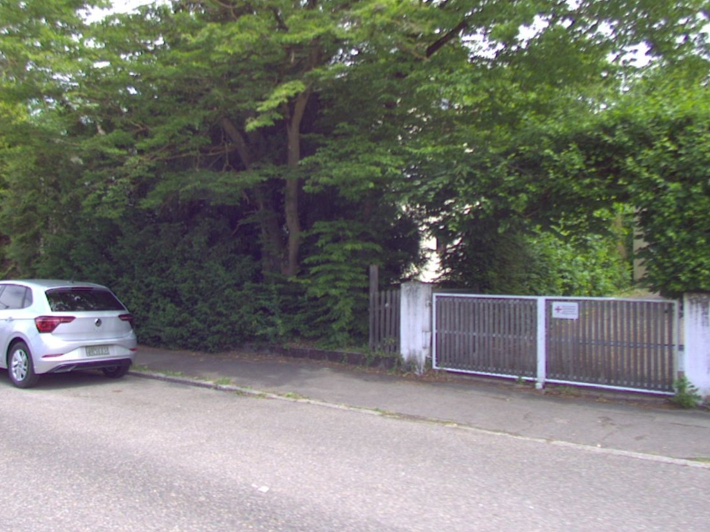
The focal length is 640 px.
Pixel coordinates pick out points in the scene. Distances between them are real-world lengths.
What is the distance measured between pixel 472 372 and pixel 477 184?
260 cm

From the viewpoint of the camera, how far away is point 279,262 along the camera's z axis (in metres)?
12.3

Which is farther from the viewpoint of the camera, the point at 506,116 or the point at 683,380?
the point at 506,116

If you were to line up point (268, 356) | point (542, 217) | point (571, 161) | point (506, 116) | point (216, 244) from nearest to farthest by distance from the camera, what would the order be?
1. point (571, 161)
2. point (542, 217)
3. point (268, 356)
4. point (506, 116)
5. point (216, 244)

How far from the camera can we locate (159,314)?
38.5 ft

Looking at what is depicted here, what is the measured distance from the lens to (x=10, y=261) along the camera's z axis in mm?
15223

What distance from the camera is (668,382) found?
8.05m

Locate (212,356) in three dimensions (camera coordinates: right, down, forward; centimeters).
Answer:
(-244, 152, 1079)

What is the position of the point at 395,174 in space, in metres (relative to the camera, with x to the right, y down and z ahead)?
(0.55, -1.27, 9.29)

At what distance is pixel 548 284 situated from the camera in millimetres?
13595

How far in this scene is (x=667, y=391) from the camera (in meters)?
8.01

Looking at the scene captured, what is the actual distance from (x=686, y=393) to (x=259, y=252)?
8.07 meters

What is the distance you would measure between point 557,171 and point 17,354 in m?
7.25

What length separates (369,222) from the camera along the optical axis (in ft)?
36.8

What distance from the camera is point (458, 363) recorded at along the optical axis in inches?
370

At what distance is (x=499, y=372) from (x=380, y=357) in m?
1.75

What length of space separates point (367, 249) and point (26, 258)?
935cm

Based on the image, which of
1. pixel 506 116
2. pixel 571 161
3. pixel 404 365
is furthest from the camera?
pixel 506 116

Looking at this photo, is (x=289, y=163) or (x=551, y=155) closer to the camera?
(x=551, y=155)

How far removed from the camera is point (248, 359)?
35.0 feet

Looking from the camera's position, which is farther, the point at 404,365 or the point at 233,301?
the point at 233,301

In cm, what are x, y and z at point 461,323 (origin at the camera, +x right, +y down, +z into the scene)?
(144, 77, 930)

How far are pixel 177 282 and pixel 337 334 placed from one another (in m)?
3.34
